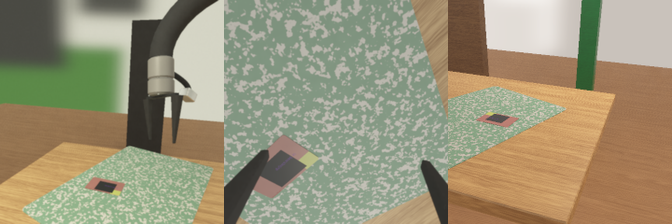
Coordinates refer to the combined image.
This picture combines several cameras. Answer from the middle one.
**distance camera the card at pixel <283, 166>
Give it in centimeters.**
27.2cm

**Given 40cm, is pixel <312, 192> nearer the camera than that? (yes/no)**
yes

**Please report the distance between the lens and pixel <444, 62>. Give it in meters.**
0.235m

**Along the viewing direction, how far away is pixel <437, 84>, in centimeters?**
24.7cm

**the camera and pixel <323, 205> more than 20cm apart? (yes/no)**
yes

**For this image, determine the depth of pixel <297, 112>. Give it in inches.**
9.4in

